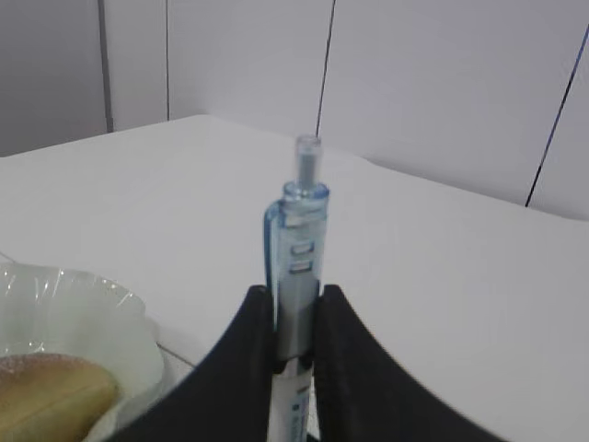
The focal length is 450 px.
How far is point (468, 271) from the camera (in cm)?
53.6
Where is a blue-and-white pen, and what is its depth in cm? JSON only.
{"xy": [295, 221], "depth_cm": 10.3}
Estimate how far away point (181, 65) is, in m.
1.08
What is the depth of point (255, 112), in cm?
100.8
